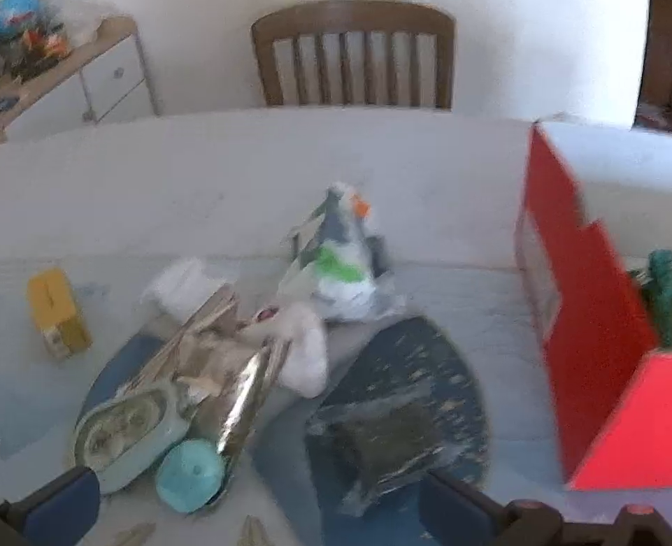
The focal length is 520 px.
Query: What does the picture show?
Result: The picture shows a tabletop with assorted wrappers, small containers and boxes, seen from above a gripper.
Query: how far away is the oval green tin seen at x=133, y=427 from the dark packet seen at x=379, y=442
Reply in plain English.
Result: About 12.7 centimeters apart.
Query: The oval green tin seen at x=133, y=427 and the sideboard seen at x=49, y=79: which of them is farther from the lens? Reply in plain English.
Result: The sideboard is further.
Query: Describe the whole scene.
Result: A table holds a cluster of wrappers and small items, including a pale green oval container, a dark packet in clear wrap and a crumpled bag. A small yellow box sits to the left and a red box stands on the right. Behind the table are a wooden chair and a white cabinet with clutter on top.
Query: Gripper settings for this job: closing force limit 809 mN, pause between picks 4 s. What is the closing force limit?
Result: 809 mN
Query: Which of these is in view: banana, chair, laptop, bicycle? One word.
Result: Chair
